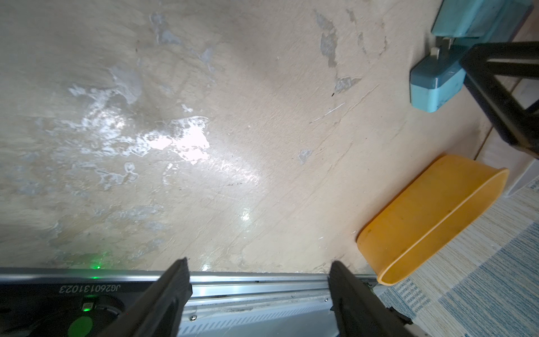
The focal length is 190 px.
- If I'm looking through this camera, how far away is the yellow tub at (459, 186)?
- The yellow tub at (459, 186) appears at a camera distance of 27.7 cm.
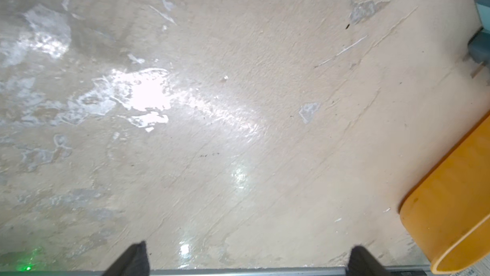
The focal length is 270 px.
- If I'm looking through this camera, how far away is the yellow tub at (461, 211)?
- The yellow tub at (461, 211) appears at a camera distance of 29.1 cm.
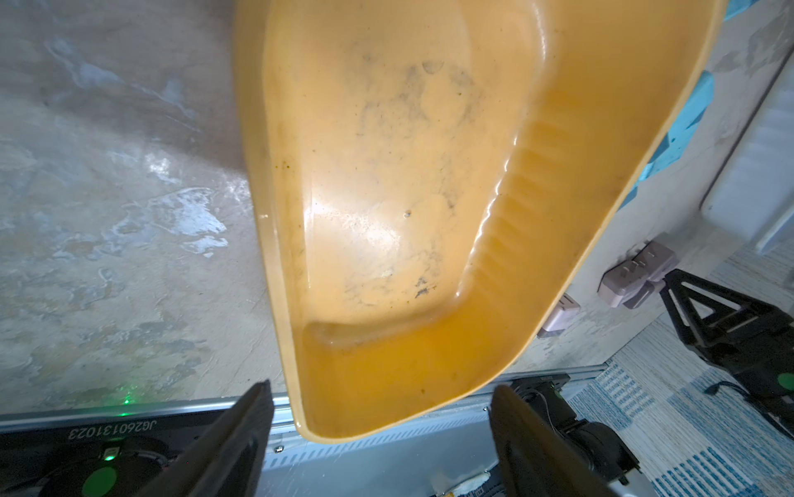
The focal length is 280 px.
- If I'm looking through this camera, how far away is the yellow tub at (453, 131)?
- The yellow tub at (453, 131) appears at a camera distance of 15.2 cm.
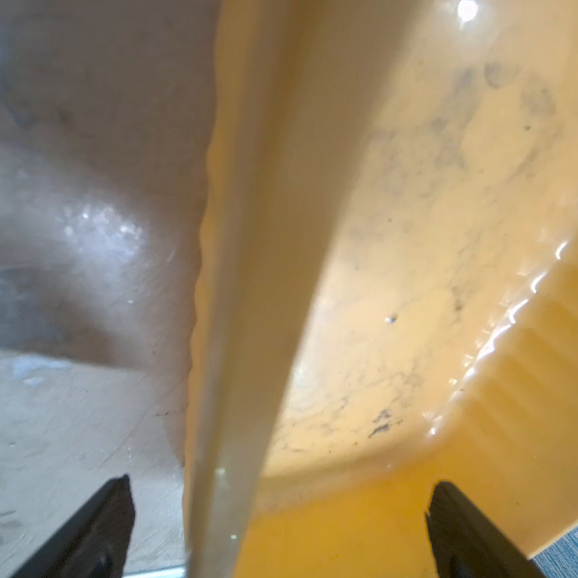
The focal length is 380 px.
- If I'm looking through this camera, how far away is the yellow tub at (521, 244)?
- The yellow tub at (521, 244) appears at a camera distance of 13.4 cm.
